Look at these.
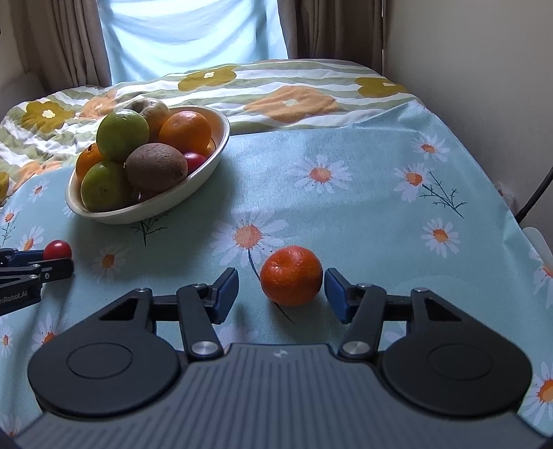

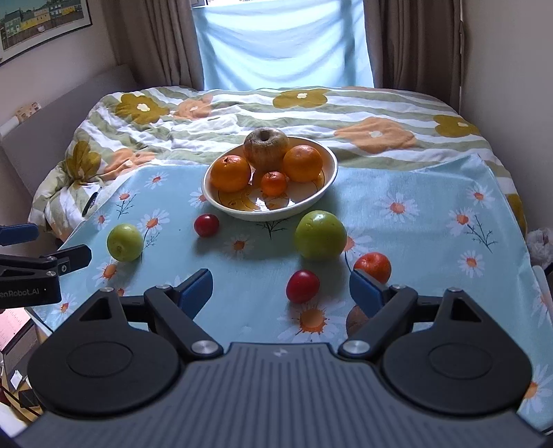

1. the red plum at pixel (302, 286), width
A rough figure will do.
Around 3 centimeters
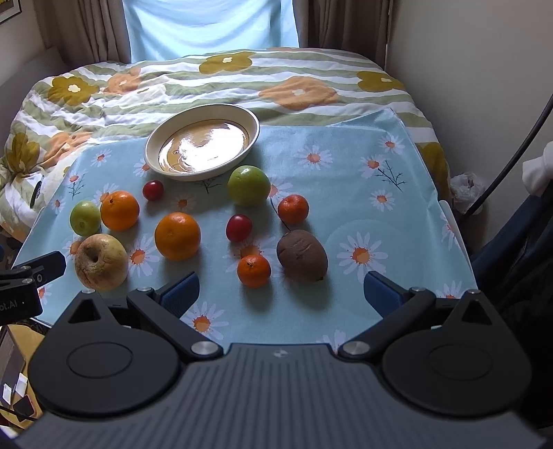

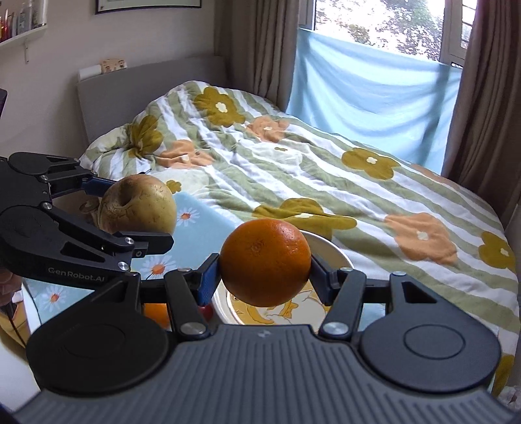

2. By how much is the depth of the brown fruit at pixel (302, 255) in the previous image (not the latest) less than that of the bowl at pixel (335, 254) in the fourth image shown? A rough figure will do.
8 centimeters
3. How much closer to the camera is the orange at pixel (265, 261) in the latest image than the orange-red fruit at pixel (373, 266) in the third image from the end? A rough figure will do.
12 centimeters
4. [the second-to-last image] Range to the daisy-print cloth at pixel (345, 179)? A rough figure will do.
Around 38 centimeters
